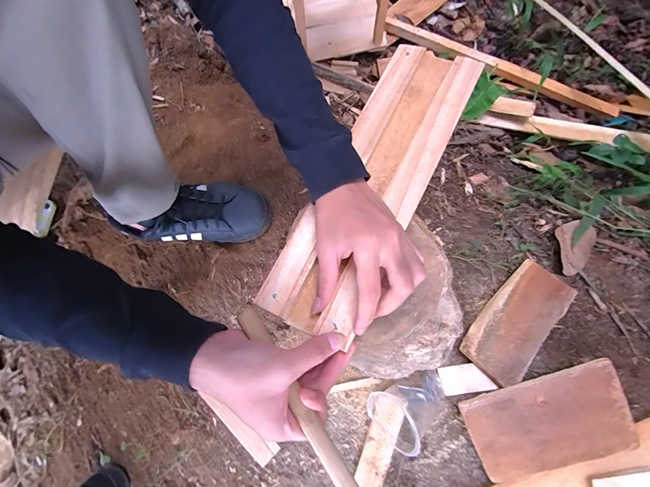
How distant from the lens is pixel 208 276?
0.51 m

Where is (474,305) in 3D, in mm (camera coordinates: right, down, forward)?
(225, 93, 447)

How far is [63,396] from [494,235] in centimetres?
86.1

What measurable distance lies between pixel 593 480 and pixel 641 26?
4.501 feet

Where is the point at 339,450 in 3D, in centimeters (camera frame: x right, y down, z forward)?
(2.1, 29.3, 42.2)

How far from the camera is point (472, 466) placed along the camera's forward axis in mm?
391

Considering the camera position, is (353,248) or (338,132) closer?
(353,248)

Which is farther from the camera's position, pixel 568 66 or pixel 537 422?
pixel 568 66

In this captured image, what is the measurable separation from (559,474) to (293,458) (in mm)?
341

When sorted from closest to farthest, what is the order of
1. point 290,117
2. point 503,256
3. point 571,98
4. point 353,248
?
point 353,248 → point 290,117 → point 503,256 → point 571,98

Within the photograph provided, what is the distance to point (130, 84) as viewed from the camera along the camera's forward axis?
0.804 feet

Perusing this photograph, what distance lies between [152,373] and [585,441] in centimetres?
49.3

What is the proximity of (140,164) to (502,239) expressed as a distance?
21.11 inches

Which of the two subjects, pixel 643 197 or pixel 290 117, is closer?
pixel 290 117

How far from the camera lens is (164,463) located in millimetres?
516

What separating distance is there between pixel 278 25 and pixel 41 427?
829 millimetres

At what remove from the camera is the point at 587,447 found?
36.4 centimetres

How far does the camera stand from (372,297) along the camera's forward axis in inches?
10.05

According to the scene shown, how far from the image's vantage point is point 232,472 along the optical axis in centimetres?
46.1

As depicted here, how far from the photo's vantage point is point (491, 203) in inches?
21.95

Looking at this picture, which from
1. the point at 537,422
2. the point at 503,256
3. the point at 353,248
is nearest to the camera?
the point at 353,248

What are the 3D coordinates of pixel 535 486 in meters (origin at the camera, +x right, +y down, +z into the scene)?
(0.261, 0.302, 0.370)

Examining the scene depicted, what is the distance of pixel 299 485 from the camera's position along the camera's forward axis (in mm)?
436
